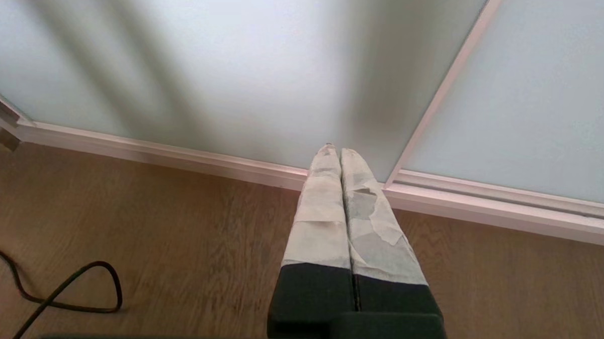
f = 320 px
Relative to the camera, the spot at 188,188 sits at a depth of seventy-six centimetres.
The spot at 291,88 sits forty-seven centimetres from the camera.
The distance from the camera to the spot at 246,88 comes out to fifty centimetres.
